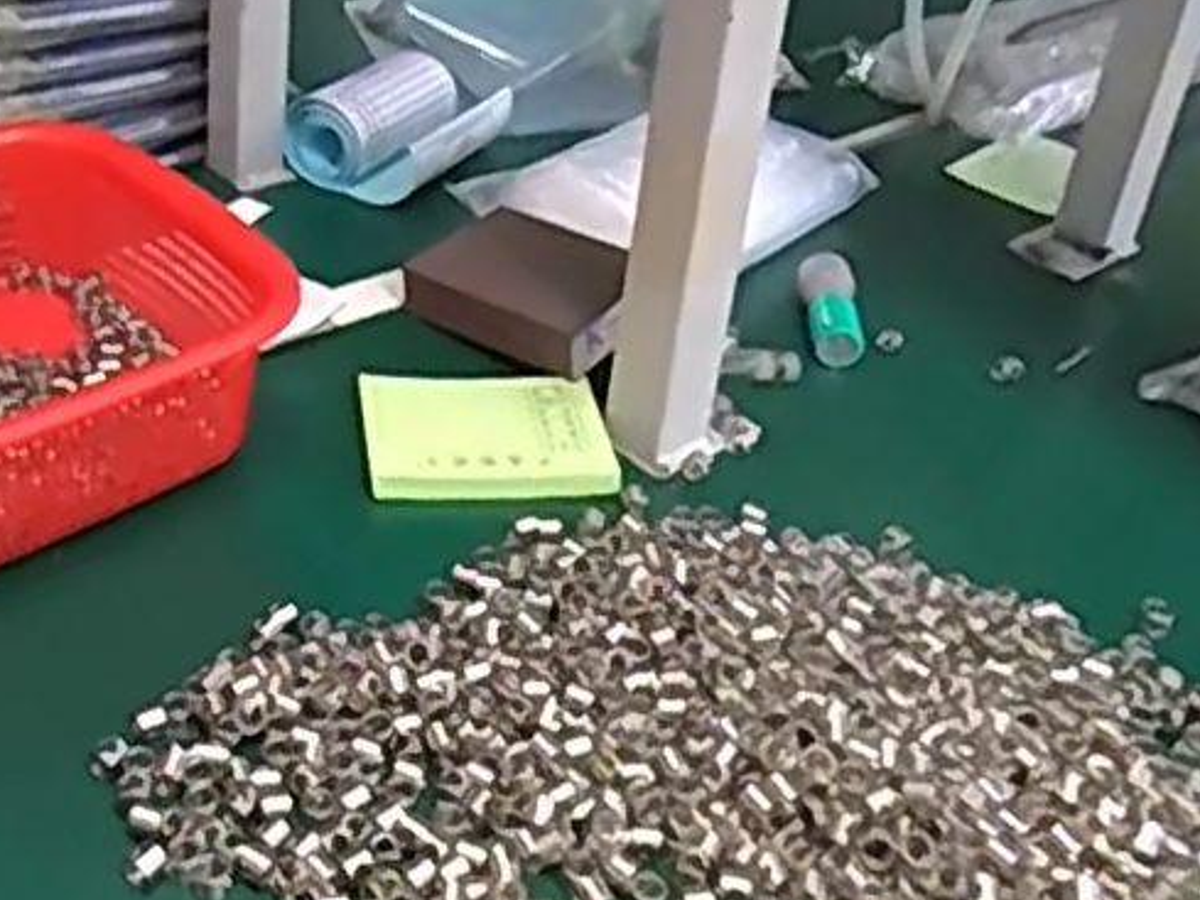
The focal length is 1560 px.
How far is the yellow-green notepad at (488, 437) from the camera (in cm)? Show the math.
Edge pixels: (362, 437), (612, 442)
Real size ≈ 9.9 cm
Size in the image = sqrt((612 - 362)^2 + (442 - 437)^2) = 250 px
Distance = focal length * real size / size in the image = 1560 * 9.9 / 250 = 61.8 cm
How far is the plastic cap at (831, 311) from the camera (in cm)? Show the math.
Edge pixels: (817, 253), (841, 370)
Real size ≈ 5.4 cm
Size in the image = sqrt((841 - 817)^2 + (370 - 253)^2) = 119 px
Distance = focal length * real size / size in the image = 1560 * 5.4 / 119 = 70.8 cm
